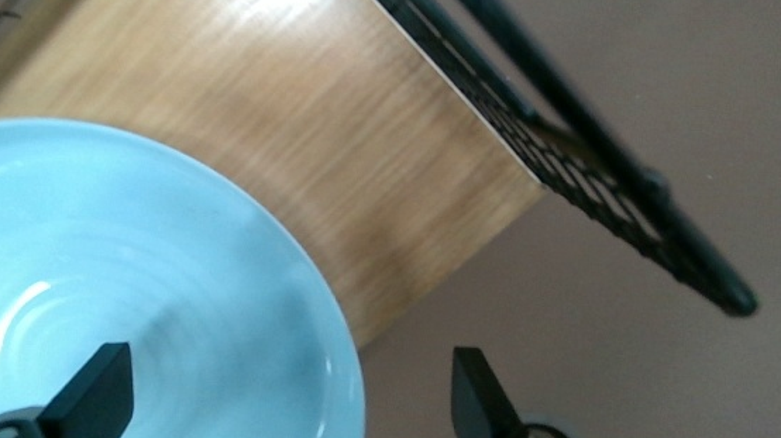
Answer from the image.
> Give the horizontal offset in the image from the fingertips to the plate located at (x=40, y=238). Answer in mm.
83 mm to the left.
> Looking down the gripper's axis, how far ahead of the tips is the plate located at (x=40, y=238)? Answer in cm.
1.5 cm.
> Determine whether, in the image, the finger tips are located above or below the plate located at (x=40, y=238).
Below.
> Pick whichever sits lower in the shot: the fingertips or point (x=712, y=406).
Point (x=712, y=406).
